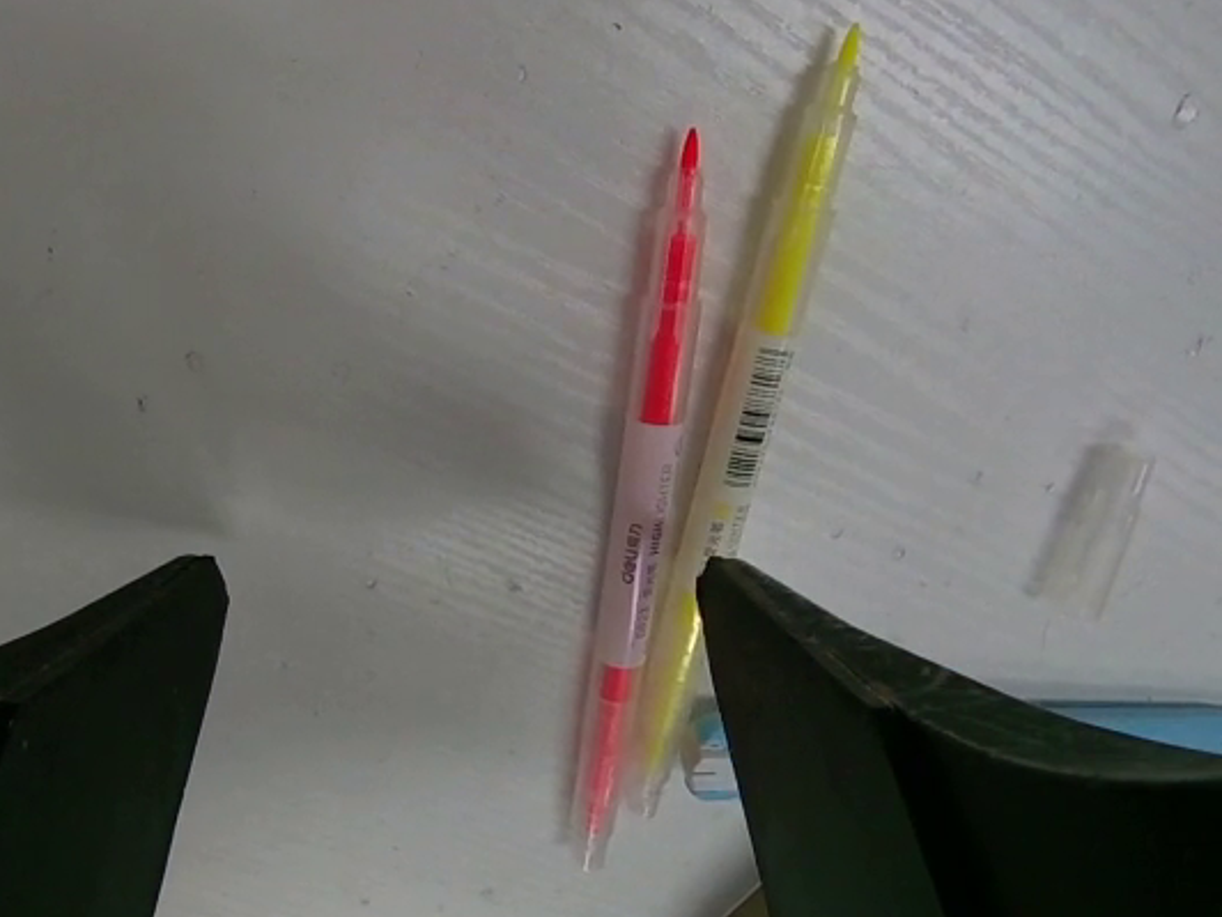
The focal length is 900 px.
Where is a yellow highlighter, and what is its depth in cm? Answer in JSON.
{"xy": [793, 247], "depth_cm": 14.3}
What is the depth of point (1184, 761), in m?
0.064
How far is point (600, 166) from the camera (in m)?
0.138
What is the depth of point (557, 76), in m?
0.132
